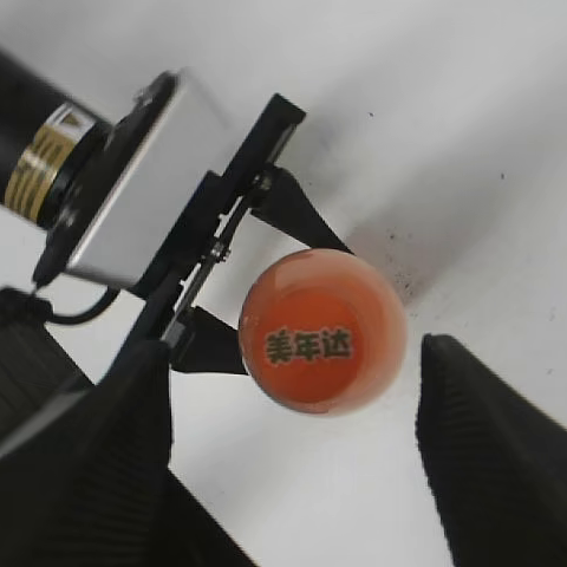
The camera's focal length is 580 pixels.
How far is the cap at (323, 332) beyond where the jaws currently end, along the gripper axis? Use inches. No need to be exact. 1 inch
